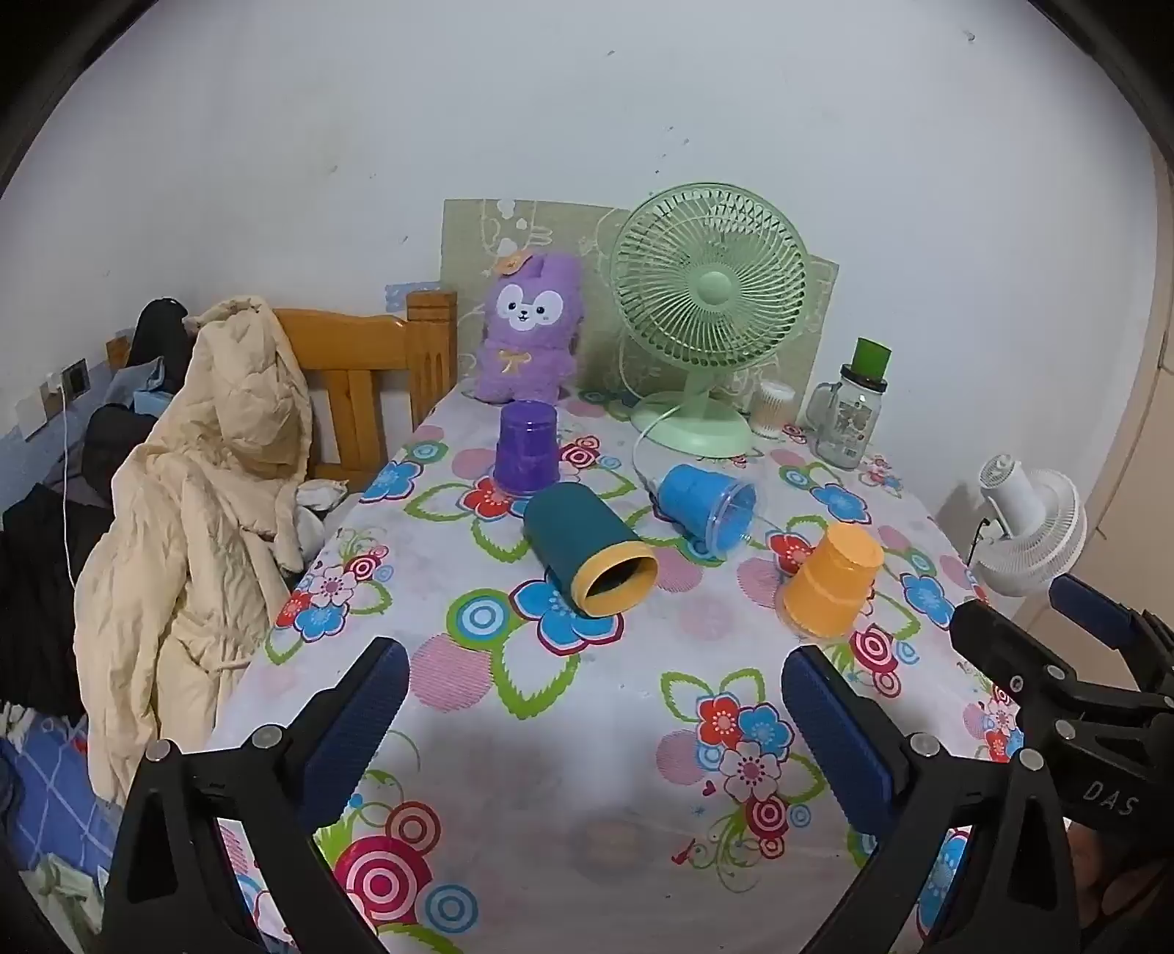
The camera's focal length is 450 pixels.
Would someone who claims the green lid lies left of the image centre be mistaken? yes
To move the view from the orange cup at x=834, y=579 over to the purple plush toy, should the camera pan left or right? left
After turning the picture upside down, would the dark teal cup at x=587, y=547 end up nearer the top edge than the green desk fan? yes
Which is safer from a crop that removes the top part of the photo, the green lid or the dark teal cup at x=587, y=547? the dark teal cup
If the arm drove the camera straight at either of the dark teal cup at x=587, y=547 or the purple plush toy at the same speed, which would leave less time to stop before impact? the dark teal cup
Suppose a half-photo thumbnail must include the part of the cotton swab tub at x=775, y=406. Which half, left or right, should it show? right
